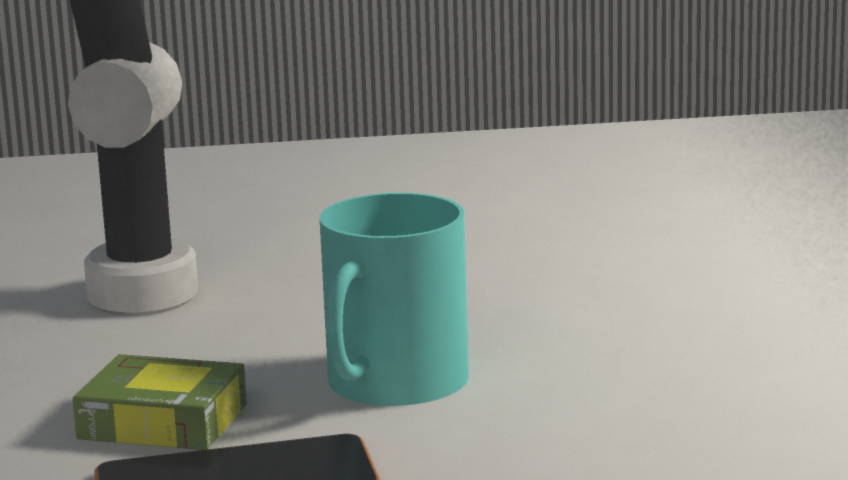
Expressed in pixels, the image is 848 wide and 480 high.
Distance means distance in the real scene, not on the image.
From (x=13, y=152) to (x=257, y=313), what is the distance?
1989 mm

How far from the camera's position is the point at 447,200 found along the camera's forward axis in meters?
1.265

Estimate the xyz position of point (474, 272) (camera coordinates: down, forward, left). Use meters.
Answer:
(0.024, 1.461, -0.037)

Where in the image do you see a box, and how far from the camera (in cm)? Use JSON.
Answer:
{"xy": [160, 401], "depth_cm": 118.1}

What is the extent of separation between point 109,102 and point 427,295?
286 millimetres

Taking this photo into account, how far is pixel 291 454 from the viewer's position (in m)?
1.153

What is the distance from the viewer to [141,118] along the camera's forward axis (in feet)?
4.438

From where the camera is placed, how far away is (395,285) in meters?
1.209

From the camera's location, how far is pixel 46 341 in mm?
1358

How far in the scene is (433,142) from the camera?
1.791 meters

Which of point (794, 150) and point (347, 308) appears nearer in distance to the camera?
point (347, 308)

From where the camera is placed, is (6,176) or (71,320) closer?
(71,320)

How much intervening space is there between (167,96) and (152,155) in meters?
0.042

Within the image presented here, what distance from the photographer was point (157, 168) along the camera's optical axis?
1.389 m

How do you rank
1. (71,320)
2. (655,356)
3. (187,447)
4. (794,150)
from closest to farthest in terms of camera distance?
(187,447) < (655,356) < (71,320) < (794,150)

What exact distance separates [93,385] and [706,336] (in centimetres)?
40.8

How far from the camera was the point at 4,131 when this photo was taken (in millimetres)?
3279

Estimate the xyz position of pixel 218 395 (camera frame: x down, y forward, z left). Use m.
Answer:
(0.093, 1.193, 0.123)
